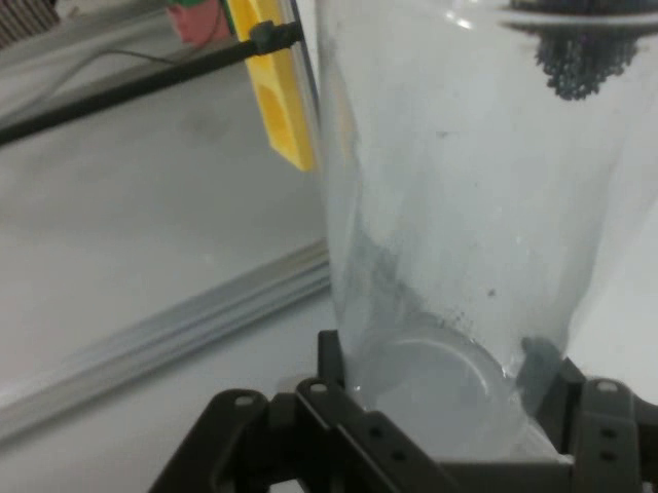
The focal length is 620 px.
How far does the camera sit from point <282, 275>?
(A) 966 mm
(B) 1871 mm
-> (A)
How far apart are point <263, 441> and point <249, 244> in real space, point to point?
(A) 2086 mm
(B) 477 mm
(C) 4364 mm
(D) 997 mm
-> (D)
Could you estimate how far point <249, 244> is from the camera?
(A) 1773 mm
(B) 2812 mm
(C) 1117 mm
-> (C)
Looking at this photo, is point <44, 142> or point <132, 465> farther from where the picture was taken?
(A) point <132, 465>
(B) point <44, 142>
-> (B)
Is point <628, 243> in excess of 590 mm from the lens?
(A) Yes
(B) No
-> (B)
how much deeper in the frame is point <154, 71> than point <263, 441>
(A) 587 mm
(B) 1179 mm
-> (A)
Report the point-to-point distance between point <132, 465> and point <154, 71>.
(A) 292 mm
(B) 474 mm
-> (B)
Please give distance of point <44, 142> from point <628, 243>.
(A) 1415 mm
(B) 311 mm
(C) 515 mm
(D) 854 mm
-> (A)
